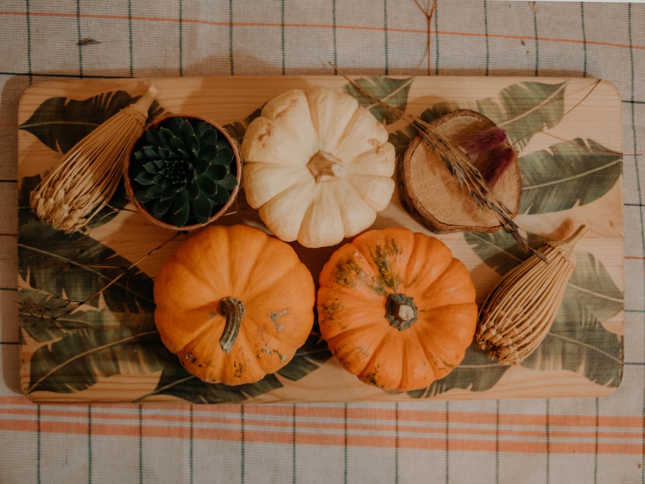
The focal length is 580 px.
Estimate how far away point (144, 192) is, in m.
0.31
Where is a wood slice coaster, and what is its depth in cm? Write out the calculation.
Location: (444, 186)
Edges: (418, 135), (493, 231)
Apparent size = √((493 − 418)² + (231 − 135)²) = 122 px
Real size ≈ 7.5 cm
Distance from the camera = focal length × real size / apparent size = 580 × 7.5 / 122 = 35.7 cm
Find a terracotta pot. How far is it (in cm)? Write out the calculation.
Location: (142, 205)
Edges: (126, 191), (240, 157)
Apparent size = √((240 − 126)² + (191 − 157)²) = 119 px
Real size ≈ 6.4 cm
Distance from the camera = focal length × real size / apparent size = 580 × 6.4 / 119 = 31.2 cm
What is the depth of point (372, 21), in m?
0.41
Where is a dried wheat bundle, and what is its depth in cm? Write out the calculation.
Location: (90, 170)
Edges: (48, 222), (156, 88)
Apparent size = √((156 − 48)² + (222 − 88)²) = 172 px
Real size ≈ 10.5 cm
Distance from the camera = focal length × real size / apparent size = 580 × 10.5 / 172 = 35.4 cm
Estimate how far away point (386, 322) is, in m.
0.34
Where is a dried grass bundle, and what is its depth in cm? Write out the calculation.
Location: (456, 166)
Edges: (330, 64), (529, 248)
Apparent size = √((529 − 330)² + (248 − 64)²) = 271 px
Real size ≈ 16.3 cm
Distance from the camera = focal length × real size / apparent size = 580 × 16.3 / 271 = 34.9 cm
